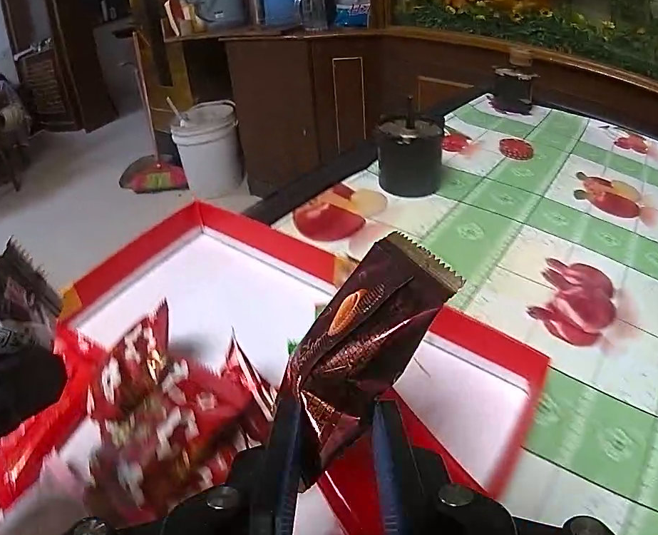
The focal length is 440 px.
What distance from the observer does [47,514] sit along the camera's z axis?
5.77 inches

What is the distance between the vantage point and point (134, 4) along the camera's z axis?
181.5cm

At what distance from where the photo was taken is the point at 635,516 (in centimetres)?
14.9

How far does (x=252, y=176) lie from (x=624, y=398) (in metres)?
1.821

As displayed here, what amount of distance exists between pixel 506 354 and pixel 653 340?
0.414ft

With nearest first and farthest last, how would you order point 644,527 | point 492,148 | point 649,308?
point 644,527 < point 649,308 < point 492,148

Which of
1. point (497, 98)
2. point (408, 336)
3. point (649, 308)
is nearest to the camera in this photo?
point (408, 336)

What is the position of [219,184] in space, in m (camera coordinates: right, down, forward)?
(-0.498, -0.385, 1.948)

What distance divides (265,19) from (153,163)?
106.0 centimetres

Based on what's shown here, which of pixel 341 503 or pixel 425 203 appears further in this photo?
pixel 425 203

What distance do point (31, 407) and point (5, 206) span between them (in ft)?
9.974

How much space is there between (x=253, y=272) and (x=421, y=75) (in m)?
1.267

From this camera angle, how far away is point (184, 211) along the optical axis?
309mm

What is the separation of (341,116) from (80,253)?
4.151 feet

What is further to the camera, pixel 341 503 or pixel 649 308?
pixel 649 308

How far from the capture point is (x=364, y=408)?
11.4cm

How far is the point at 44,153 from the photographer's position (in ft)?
9.681

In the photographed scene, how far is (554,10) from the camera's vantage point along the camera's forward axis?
1003mm

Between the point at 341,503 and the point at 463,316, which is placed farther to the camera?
the point at 463,316

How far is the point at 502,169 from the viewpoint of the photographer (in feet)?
1.385

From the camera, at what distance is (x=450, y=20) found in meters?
1.203

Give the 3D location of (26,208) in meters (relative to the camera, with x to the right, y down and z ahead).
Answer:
(-1.840, -0.394, 2.202)

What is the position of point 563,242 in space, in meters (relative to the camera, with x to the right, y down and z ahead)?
(0.190, -0.023, 0.321)
